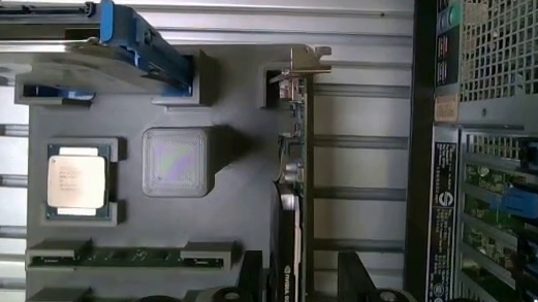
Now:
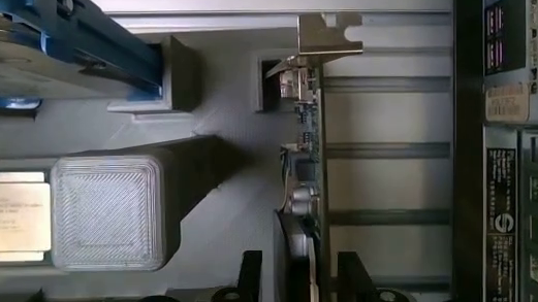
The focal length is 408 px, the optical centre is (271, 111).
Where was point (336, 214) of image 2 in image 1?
[319, 190]
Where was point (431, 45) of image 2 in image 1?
[397, 61]
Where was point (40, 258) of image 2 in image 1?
[93, 213]
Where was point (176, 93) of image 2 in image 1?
[202, 92]
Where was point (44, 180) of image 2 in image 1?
[98, 154]
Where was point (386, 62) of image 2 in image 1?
[363, 73]
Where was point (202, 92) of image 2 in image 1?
[219, 91]
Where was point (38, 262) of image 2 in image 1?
[91, 216]
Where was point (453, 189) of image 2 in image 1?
[408, 172]
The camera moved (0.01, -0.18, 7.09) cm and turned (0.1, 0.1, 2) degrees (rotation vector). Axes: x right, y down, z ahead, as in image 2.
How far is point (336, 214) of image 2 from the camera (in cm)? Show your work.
Same point in image 1: (319, 190)
Lens distortion: small
Corrected for the turn = (319, 190) rotated by (-0.1, -0.1, -2) degrees = (321, 189)
Disparity in y = 189 - 214 = -25 px
Pixels from centre = 189 - 111 = 78 px
Depth = (focal length * move down - pixels from centre * move ahead) / disparity = (408 * (-0.18) - 78 * 7.09) / (-25) = (-73.44 - 553.02) / (-25) = -626.46 / (-25) = 25.1 cm
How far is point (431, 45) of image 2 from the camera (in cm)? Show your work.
Same point in image 1: (397, 61)
Lens distortion: small
Corrected for the turn = (397, 61) rotated by (-0.1, -0.1, -2) degrees = (394, 57)
Disparity in x = 394 - 431 = -37 px
Pixels from centre = 394 - 271 = 123 px
Depth = (focal length * move right - pixels from centre * move ahead) / disparity = (408 * 0.01 - 123 * 7.09) / (-37) = (4.08 - 872.07) / (-37) = -867.99 / (-37) = 23.5 cm
